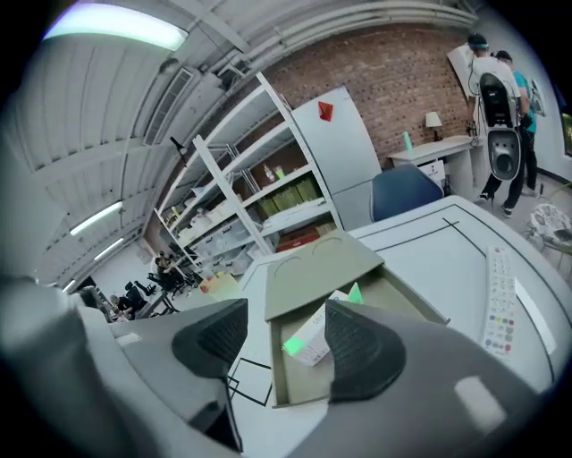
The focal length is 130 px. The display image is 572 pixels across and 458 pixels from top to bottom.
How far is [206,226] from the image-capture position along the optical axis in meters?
1.985

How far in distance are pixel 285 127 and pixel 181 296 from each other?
13.426ft

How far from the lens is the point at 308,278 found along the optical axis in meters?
0.262

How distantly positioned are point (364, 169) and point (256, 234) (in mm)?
1409

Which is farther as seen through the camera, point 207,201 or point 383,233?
point 207,201

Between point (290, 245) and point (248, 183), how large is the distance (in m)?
1.133

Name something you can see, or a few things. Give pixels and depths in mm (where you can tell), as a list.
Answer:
- tan open box [375,300]: 191 mm
- white bandage box [314,335]

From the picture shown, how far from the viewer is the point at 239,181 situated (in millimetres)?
2014

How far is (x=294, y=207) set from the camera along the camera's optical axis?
1629 mm

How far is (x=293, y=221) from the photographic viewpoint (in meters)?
1.497

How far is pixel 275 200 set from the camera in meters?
1.675

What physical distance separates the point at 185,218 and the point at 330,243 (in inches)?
109.18

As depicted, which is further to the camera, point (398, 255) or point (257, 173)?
point (257, 173)

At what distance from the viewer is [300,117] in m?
0.975

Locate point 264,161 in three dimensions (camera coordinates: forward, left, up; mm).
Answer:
(1802, 313, 1025)

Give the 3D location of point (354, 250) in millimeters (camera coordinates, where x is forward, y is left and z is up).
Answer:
(260, -139, -38)

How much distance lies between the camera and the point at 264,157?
175.8 cm

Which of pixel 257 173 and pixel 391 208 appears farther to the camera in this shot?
pixel 257 173
